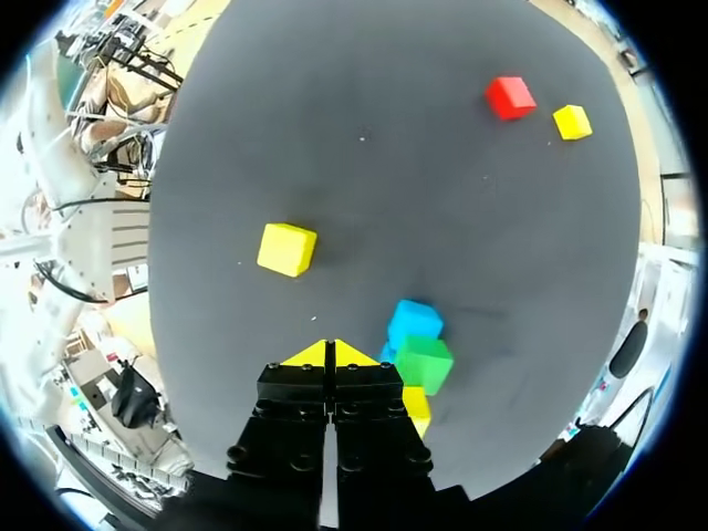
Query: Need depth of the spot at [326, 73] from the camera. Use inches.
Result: 6.3
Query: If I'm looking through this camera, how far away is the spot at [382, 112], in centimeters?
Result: 15.9
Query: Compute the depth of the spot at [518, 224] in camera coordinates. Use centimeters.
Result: 15.3
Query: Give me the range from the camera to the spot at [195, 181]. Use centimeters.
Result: 19.2
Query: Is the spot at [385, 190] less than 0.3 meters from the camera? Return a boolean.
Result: true
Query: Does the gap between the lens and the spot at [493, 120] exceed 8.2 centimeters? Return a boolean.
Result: true
